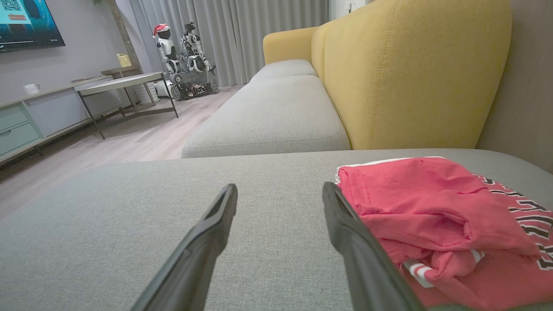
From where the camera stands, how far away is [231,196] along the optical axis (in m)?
0.10

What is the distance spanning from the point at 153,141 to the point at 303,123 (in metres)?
1.54

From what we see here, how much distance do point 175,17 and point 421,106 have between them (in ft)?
13.14

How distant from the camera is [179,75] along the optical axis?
10.189 feet

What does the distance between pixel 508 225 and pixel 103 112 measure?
3.06 metres

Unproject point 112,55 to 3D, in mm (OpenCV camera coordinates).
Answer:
(-2164, -1536, 2704)

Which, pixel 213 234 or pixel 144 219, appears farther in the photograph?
pixel 144 219

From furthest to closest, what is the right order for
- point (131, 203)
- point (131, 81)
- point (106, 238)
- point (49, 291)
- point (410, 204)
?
1. point (131, 81)
2. point (131, 203)
3. point (106, 238)
4. point (49, 291)
5. point (410, 204)

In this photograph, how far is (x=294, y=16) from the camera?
312.1 centimetres

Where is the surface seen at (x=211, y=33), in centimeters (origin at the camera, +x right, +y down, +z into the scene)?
(-102.3, -219.6, 329.4)

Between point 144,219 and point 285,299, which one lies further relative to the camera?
point 144,219

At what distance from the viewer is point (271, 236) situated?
270 mm

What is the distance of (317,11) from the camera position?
10.061 ft

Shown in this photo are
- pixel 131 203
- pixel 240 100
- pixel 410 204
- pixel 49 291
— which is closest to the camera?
pixel 410 204

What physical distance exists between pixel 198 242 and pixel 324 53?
1.59 m

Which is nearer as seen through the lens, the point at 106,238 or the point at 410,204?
the point at 410,204

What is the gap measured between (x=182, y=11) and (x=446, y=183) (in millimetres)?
4184

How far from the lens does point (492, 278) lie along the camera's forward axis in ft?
0.56

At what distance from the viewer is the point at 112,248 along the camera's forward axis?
0.951ft

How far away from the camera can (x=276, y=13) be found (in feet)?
10.23

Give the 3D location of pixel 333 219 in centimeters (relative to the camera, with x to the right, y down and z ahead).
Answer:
(2.3, 1.9, 8.7)

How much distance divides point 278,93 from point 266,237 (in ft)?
2.89

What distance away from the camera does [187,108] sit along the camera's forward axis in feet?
8.66
